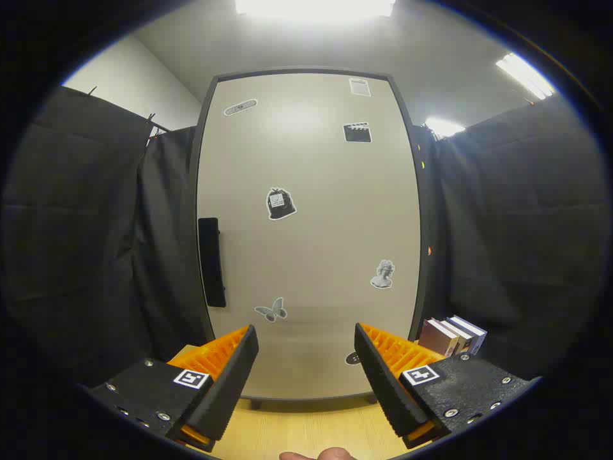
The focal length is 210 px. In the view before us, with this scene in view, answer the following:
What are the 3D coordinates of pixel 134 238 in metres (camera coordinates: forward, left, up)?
(0.786, 0.860, -0.037)

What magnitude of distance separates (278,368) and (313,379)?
7.0 centimetres

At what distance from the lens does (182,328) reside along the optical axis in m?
0.765

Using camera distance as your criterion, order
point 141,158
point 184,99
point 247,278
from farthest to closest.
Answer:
point 184,99, point 141,158, point 247,278

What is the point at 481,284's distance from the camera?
0.674 meters

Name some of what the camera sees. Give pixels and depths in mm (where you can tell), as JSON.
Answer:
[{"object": "wooden table", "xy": [302, 431]}, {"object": "dark vertical handle", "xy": [211, 262], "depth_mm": 263}]

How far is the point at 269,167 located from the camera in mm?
285

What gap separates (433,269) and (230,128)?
1077 mm

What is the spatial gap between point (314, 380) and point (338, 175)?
0.402m

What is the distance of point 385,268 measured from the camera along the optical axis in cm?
29.0

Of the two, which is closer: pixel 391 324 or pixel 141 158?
pixel 391 324

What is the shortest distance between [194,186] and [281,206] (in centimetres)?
14.2

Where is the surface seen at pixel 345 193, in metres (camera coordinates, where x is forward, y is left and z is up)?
(0.288, -0.054, 0.060)

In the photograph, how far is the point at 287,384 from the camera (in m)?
0.281

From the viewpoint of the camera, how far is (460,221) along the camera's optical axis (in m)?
0.809

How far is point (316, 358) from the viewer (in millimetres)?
285

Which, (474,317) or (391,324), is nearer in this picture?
(391,324)

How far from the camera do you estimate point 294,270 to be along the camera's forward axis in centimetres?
28.6
